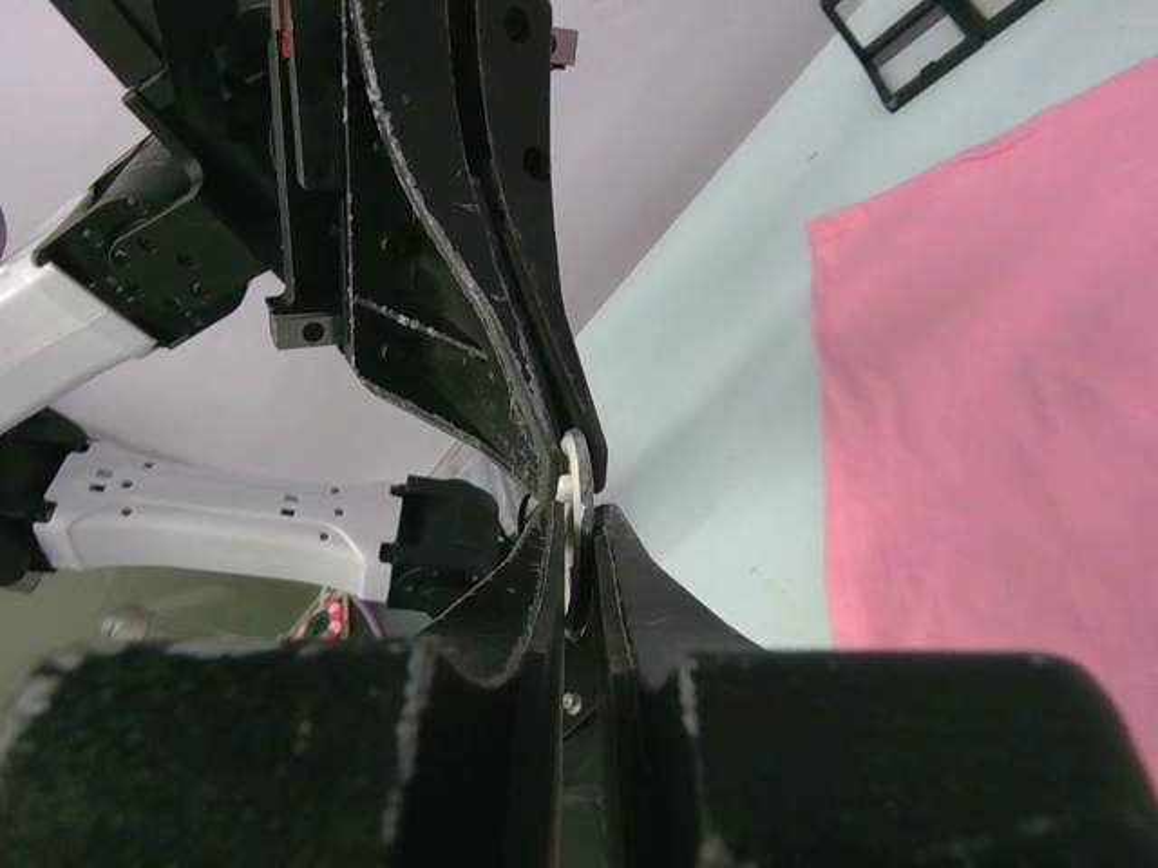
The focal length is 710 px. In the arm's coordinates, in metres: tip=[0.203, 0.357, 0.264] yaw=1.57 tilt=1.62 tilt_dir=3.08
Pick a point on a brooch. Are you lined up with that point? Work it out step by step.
Brooch: pixel (576, 474)
Where the gripper would land, going straight down: (1031, 779)
Error right in the picture ≈ 0.006 m (measured in the arm's xy plane; from this camera angle, the point appears left of the landing spot)
Error up in the picture ≈ 0.004 m
Picture right, in the arm's axes = (cos(yaw), sin(yaw)) = (cos(1.57), sin(1.57)) = (0.001, 1.000)
Picture up, in the arm's axes = (-sin(yaw), cos(yaw)) = (-1.000, 0.001)
Move = error right * picture right + error up * picture up = 0.006 * (0.001, 1.000) + 0.004 * (-1.000, 0.001) = (-0.004, 0.006) m
New position = tip + move = (0.203, 0.357) + (-0.004, 0.006) = (0.199, 0.363) m
Length of the move = sqrt((-0.004)^2 + 0.006^2) = 0.007 m
Lined up (within 0.02 m)? 0.007 < 0.02, so yes
